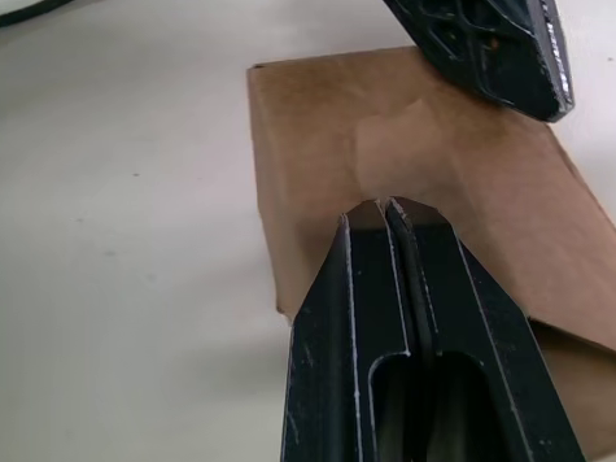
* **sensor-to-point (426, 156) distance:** 10.9 cm.
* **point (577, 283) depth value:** 9.2 cm.
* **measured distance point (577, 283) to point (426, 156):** 4.0 cm.
